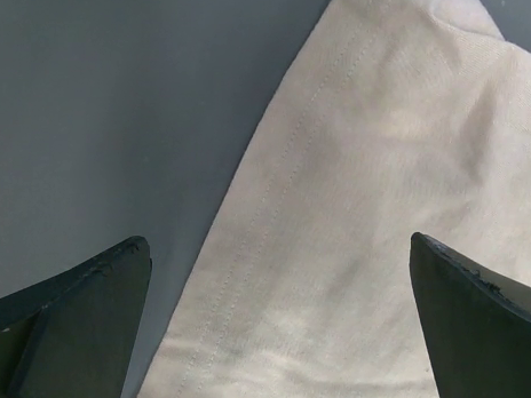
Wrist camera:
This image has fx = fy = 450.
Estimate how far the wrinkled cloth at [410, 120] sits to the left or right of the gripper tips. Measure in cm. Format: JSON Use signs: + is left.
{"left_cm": -5.2}
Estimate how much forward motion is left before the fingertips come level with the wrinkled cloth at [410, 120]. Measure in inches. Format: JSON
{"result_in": 2.1}
